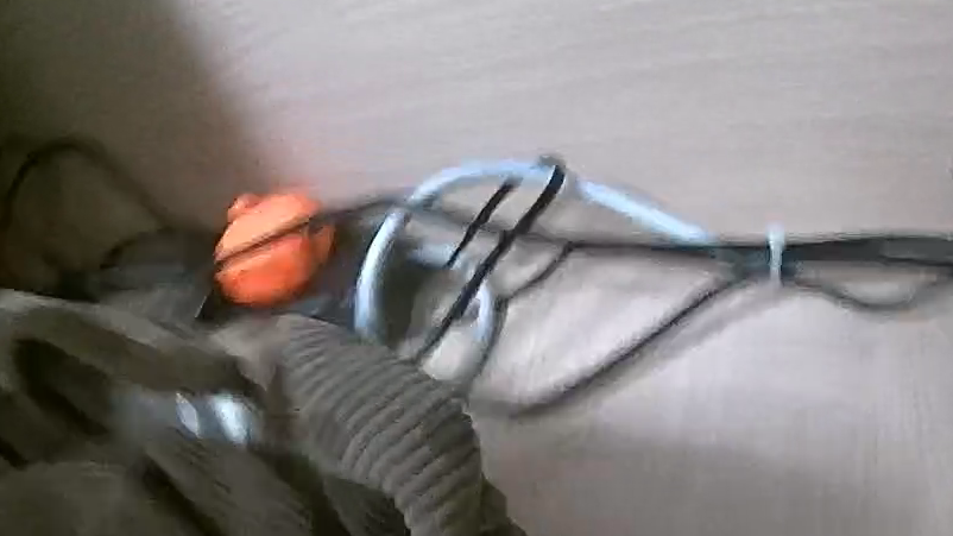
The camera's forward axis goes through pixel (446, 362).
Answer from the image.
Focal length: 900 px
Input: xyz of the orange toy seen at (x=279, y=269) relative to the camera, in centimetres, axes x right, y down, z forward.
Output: (-8.8, -3.6, 40.7)
